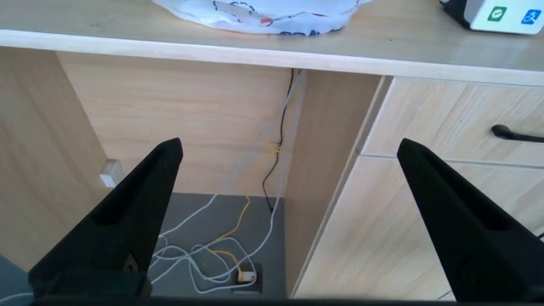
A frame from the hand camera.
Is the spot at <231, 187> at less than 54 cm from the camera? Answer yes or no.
no
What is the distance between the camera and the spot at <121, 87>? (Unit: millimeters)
900 mm or so.
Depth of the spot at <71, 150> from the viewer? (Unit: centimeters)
I'd estimate 91.9 cm.
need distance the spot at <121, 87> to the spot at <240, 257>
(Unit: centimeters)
Best guess: 74.2 cm.
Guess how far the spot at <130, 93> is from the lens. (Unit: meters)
Approximately 0.915 m.
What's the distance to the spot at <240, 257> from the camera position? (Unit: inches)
Its depth is about 43.7 in.
